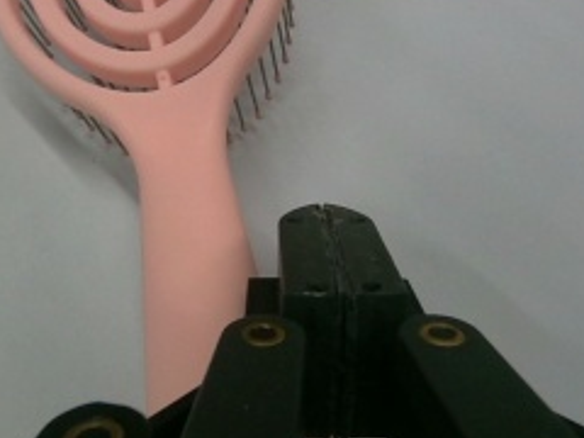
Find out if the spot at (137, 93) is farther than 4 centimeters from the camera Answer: Yes.
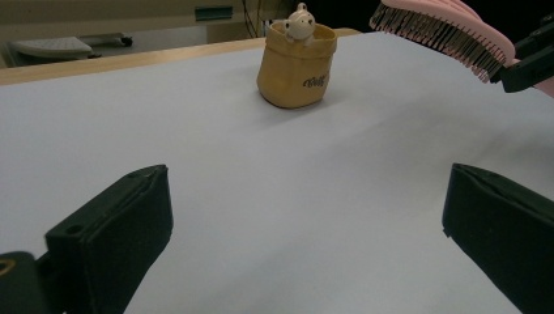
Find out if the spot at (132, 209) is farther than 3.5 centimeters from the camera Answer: Yes.
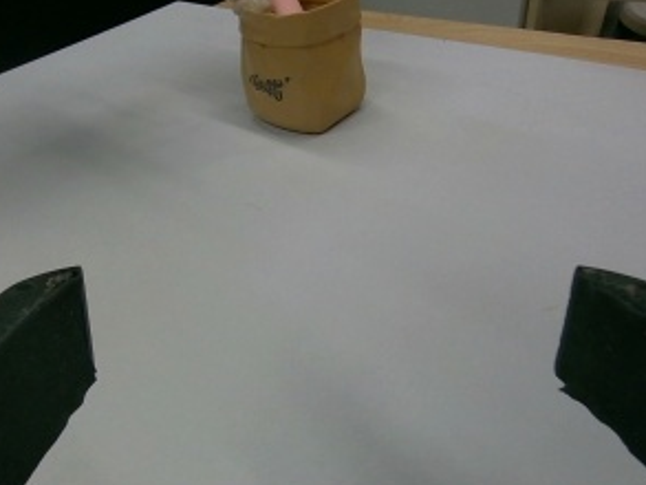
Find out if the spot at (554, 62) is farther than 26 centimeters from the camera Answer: Yes.
